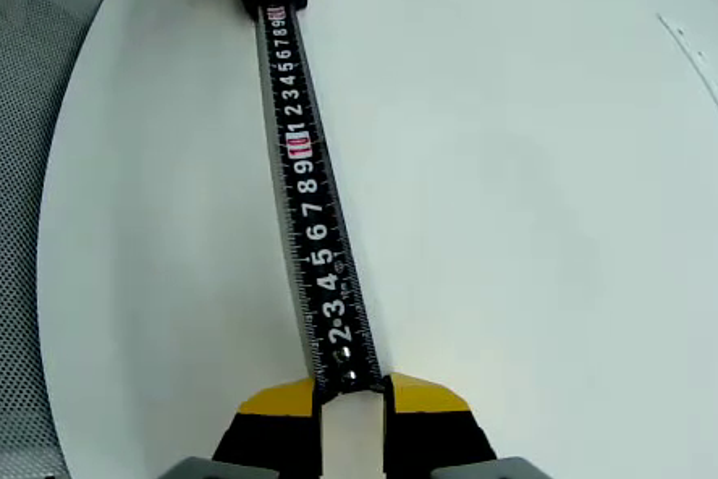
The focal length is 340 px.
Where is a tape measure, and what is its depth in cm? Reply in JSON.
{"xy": [320, 259], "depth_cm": 12.4}
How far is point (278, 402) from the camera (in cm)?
8.8
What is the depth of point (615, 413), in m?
0.117
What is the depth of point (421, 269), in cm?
14.2
